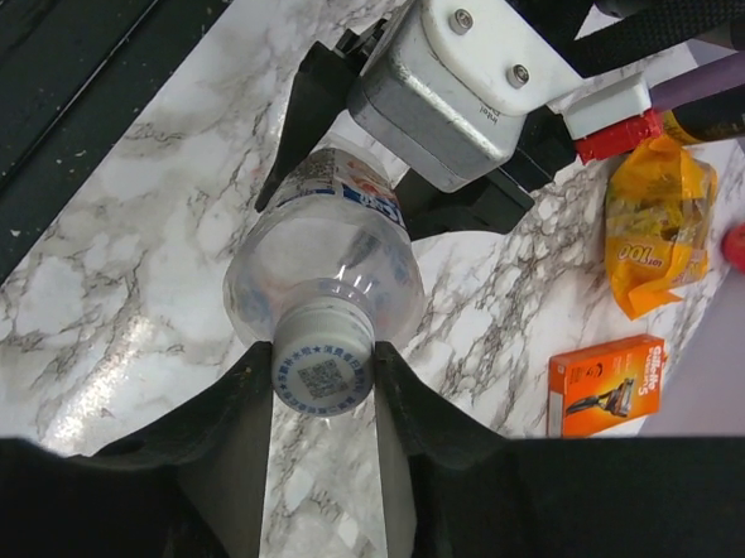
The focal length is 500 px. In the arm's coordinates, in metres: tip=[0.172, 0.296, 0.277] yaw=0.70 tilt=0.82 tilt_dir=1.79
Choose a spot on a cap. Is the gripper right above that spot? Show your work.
Cap: pixel (322, 371)
Where the gripper would land: (324, 354)
Offset right in the image ≈ -0.006 m
Offset up in the image ≈ -0.002 m
Image right, in the arm's axes = (cos(yaw), sin(yaw)) = (cos(0.70), sin(0.70)) = (0.765, 0.644)
Image up, in the arm's axes = (-sin(yaw), cos(yaw)) = (-0.644, 0.765)
Move = offset right × image right + offset up × image up = -0.006 × (0.765, 0.644) + (-0.002) × (-0.644, 0.765) = (-0.003, -0.005) m
New position = tip + move = (0.172, 0.296) + (-0.003, -0.005) = (0.169, 0.291) m
Distance to move = √((-0.003)² + (-0.005)²) = 0.006 m
Lined up (within 0.02 m)? 0.006 < 0.02, so yes
